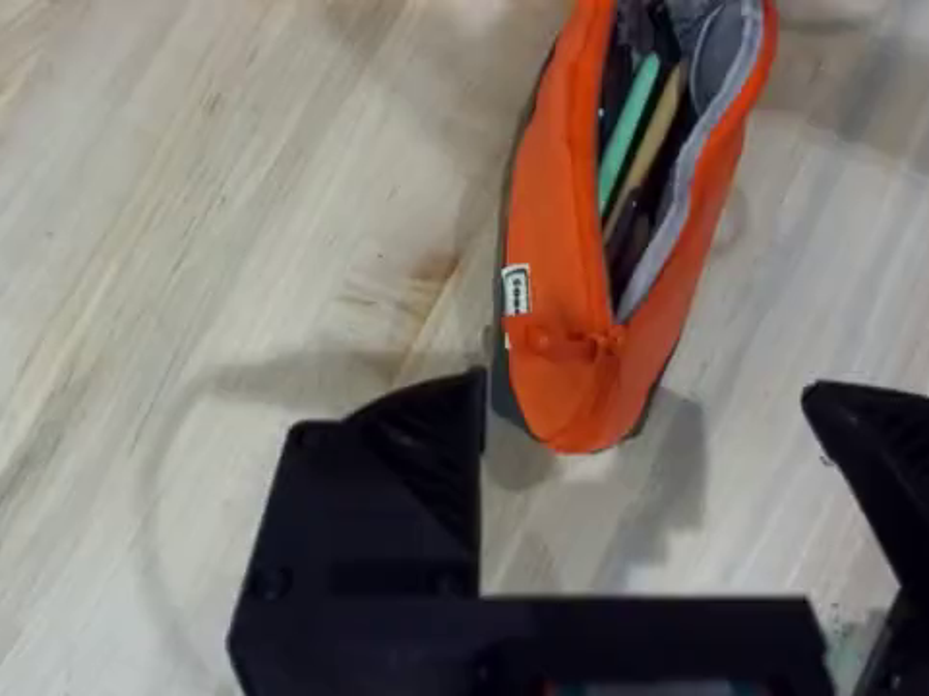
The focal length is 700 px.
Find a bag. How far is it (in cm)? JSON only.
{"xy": [599, 277], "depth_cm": 27.2}
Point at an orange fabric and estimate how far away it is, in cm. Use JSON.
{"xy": [585, 360], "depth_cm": 28.1}
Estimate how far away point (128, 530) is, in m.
0.333
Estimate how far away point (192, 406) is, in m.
0.341
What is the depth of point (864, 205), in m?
0.392
